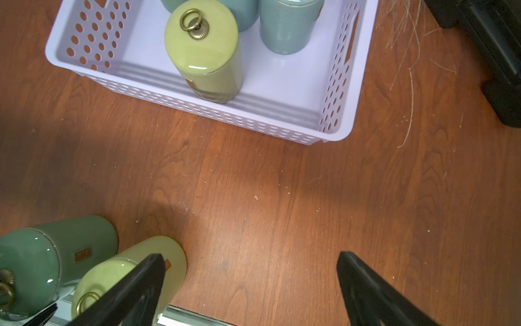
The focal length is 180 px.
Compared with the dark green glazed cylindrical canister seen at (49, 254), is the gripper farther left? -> no
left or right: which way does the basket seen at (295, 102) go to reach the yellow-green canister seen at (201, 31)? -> left
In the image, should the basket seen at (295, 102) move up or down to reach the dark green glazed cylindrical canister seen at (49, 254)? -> down
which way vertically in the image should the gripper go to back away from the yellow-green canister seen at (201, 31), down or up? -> down
